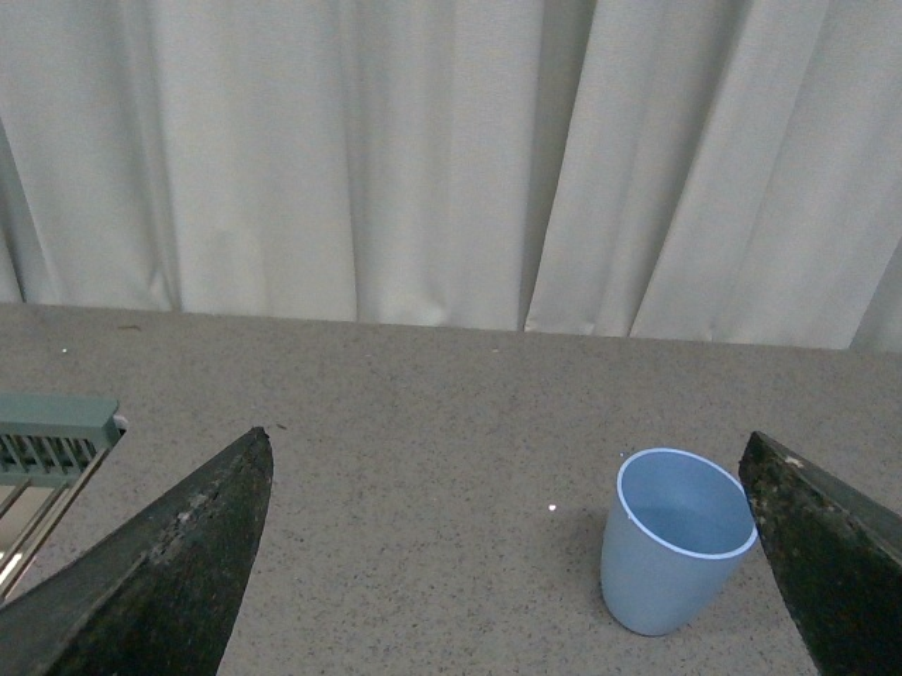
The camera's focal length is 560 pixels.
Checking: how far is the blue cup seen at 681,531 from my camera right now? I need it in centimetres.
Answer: It's roughly 37.7 centimetres from the lens.
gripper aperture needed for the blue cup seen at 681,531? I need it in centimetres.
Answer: The blue cup seen at 681,531: about 7.4 centimetres.
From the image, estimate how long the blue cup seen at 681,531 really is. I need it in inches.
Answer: I'd put the blue cup seen at 681,531 at 4.5 inches.
